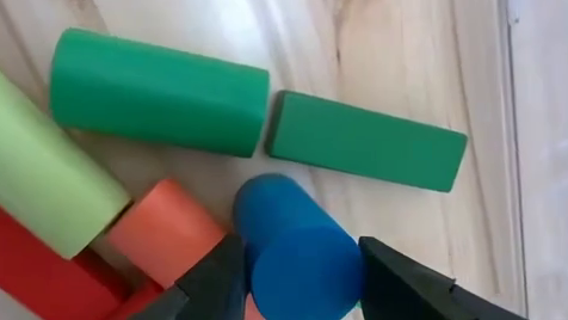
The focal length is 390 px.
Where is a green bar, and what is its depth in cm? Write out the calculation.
Position in the image: (333, 135)
Opposite edges: (360, 175), (373, 112)
Span in the image = sqrt((373 - 360)^2 + (175 - 112)^2) = 64 px
Physical span: about 2.3 cm
Distance from the camera = focal length * physical span / span in the image = 390 * 2.3 / 64 = 14.0 cm
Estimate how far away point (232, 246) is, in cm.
9.8
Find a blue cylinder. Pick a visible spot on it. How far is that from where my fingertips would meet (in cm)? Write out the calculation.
Where the fingertips would meet: at (303, 252), depth: about 10.9 cm
Blue cylinder: at (303, 253), depth: about 9.4 cm
Ahead = object depth - fingertip depth = 9.4 - 10.9 = -1.5 cm
Right of the fingertips: about -0.1 cm
Down from the fingertips: about -0.2 cm
Straight-line distance = sqrt(ahead^2 + right^2 + down^2) = sqrt((-1.5)^2 + (-0.1)^2 + (-0.2)^2) = 1.5 cm
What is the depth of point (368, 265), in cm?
9.2
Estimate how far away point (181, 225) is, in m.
0.12
